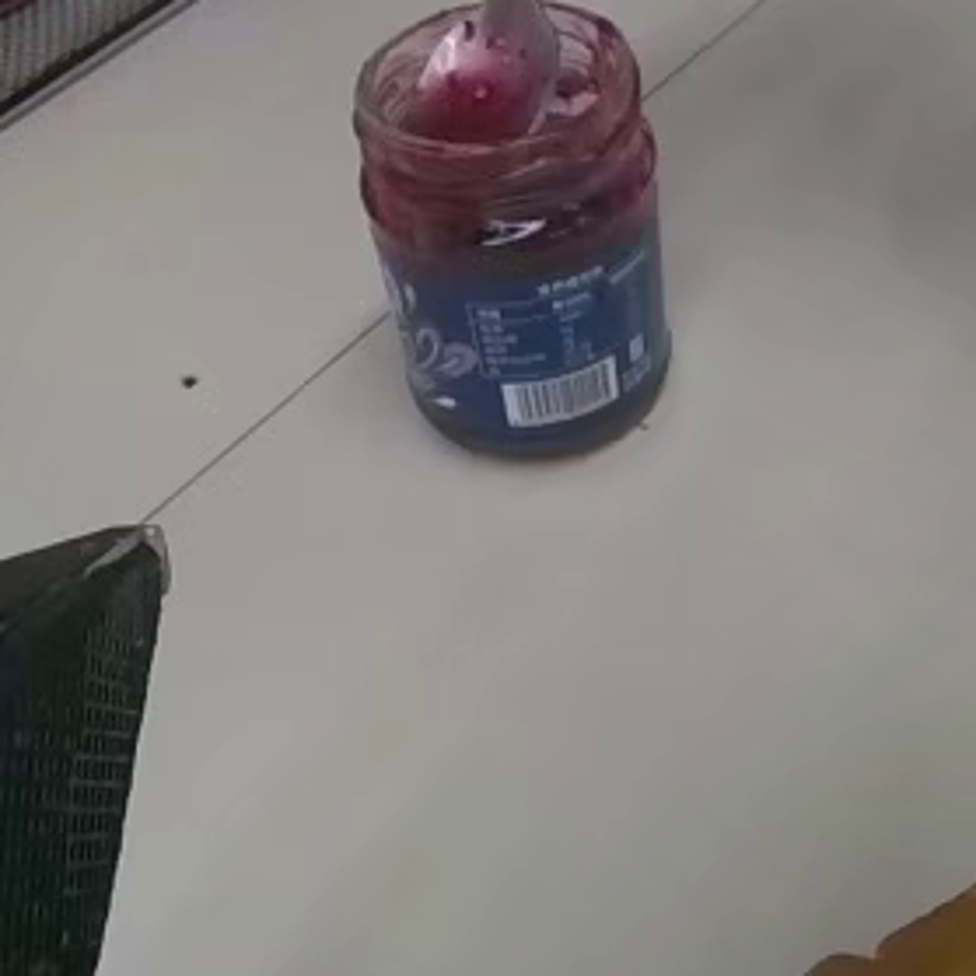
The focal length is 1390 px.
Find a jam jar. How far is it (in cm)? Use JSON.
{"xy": [515, 246], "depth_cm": 25.1}
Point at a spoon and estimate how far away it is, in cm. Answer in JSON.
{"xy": [494, 71], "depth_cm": 25.2}
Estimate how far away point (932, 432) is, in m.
0.287
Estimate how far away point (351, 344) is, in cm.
32.8
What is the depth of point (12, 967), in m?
0.072
